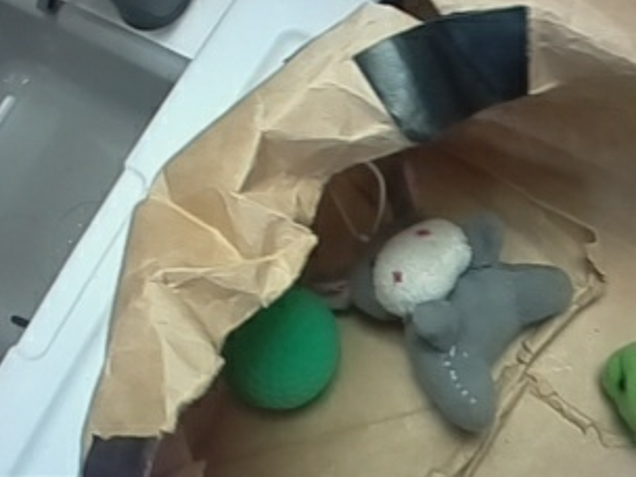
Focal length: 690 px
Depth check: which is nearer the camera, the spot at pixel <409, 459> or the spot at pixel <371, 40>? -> The spot at pixel <371, 40>.
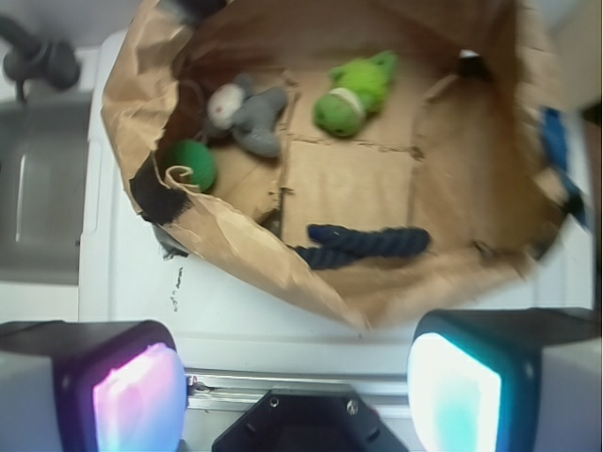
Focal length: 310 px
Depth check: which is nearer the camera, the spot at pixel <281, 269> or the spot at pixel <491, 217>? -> The spot at pixel <281, 269>.
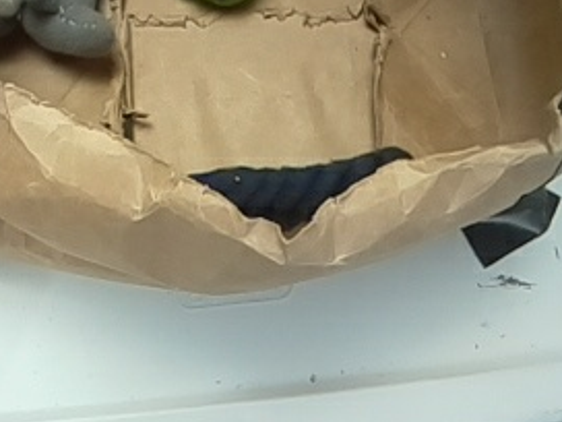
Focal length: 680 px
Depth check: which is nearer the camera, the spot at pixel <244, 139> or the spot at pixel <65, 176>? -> The spot at pixel <65, 176>.
